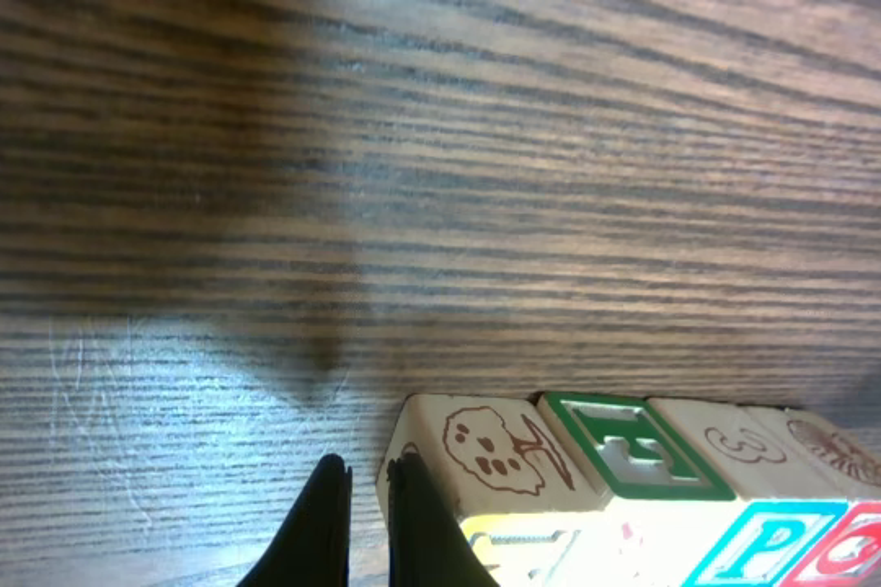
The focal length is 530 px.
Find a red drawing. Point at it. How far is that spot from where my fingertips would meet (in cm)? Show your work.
Where the fingertips would meet: pixel (358, 482), depth ≈ 9.5 cm
Red drawing: pixel (490, 455), depth ≈ 9.7 cm
Ahead = object depth − fingertip depth = 9.7 − 9.5 = 0.2 cm
Right of the fingertips ≈ 2.4 cm
Down from the fingertips ≈ -0.4 cm
Distance = √(ahead² + right² + down²) = √(0.2² + 2.4² + (-0.4)²) = 2.4 cm
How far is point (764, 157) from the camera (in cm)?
9.8
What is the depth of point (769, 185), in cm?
10.2
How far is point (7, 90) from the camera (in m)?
0.067
